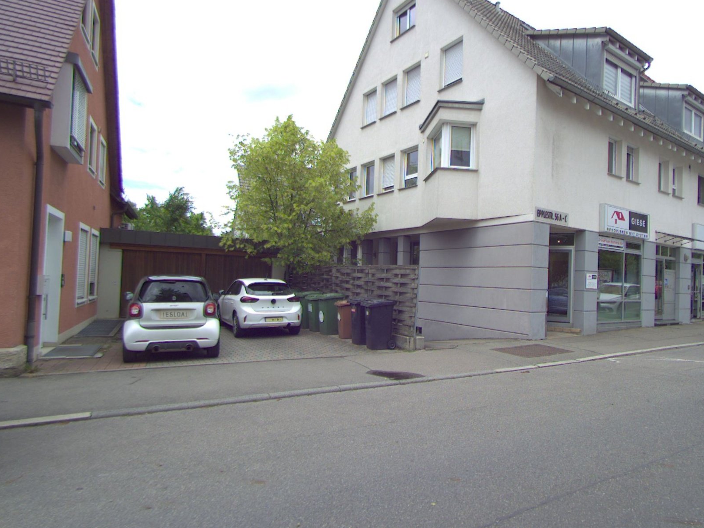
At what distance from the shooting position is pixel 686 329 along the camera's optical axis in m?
13.1

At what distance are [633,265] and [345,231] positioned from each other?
988 cm

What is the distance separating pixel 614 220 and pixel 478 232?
4.32m

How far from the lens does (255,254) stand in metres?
16.2

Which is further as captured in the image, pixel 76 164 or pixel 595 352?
pixel 76 164

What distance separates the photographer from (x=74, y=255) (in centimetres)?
1092

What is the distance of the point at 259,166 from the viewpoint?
1382 cm

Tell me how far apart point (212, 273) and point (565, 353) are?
1154cm

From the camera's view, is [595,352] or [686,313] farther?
[686,313]

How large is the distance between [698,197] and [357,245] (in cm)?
1444

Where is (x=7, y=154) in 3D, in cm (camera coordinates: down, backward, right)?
(-155, -665, -507)

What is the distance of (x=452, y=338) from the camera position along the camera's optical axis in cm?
1058

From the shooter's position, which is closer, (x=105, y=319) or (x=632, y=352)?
(x=632, y=352)

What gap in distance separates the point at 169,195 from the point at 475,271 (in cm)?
1474

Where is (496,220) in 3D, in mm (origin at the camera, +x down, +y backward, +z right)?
(-1132, -11732, 3962)

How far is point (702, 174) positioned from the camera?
1714cm

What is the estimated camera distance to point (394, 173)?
15.6 meters

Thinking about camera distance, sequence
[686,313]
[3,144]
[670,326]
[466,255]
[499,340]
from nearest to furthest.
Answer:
[3,144]
[499,340]
[466,255]
[670,326]
[686,313]

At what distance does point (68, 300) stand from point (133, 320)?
148 inches

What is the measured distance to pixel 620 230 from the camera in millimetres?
13019

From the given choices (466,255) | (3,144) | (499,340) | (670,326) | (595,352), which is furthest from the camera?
(670,326)

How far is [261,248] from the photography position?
16.1 m

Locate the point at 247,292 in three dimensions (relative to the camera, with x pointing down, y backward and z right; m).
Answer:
(0.70, -11.03, -2.60)
